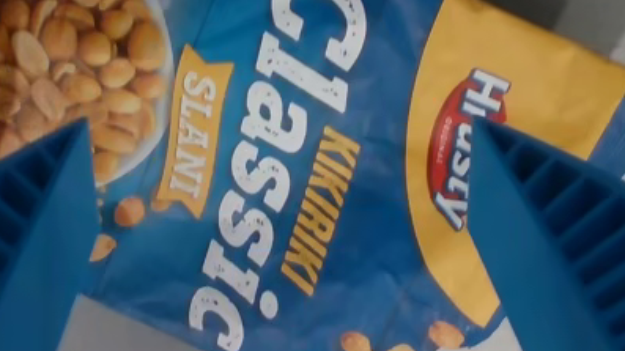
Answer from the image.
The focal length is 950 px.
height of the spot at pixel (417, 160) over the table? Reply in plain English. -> The spot at pixel (417, 160) is 2.5cm above the table.
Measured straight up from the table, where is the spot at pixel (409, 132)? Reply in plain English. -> The spot at pixel (409, 132) is 2.4cm above the table.
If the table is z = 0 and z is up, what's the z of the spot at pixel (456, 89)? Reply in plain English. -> Relative to the table, the height of the spot at pixel (456, 89) is 2.6cm.
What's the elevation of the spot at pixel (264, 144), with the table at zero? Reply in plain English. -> Measured up from the table, the spot at pixel (264, 144) is at 1.6cm.
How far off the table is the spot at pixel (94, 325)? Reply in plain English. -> Relative to the table, the height of the spot at pixel (94, 325) is 0.0cm.
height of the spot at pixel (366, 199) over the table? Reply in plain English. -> The spot at pixel (366, 199) is 2.4cm above the table.
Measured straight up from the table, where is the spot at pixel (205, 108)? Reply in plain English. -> Relative to the table, the height of the spot at pixel (205, 108) is 1.5cm.
